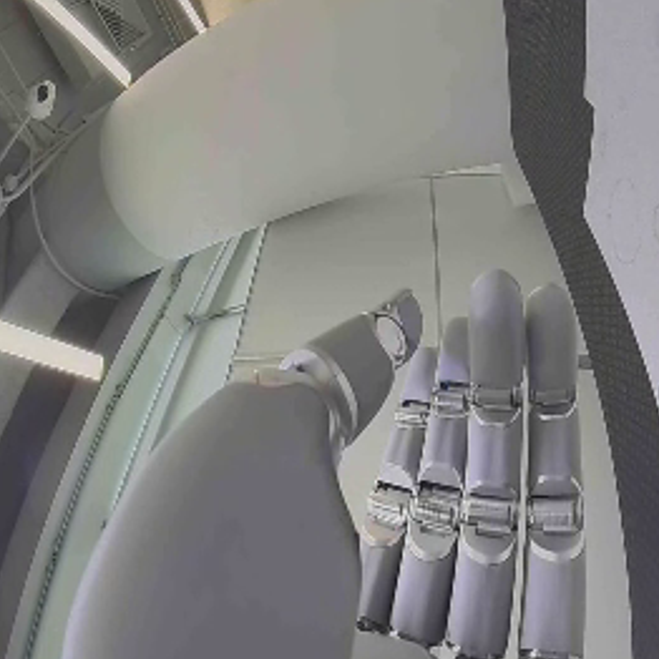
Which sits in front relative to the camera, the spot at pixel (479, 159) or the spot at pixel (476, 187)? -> The spot at pixel (479, 159).
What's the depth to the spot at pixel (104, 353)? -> Approximately 5.0 ft.
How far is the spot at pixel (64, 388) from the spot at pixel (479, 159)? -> Best guess: 6.3 ft.
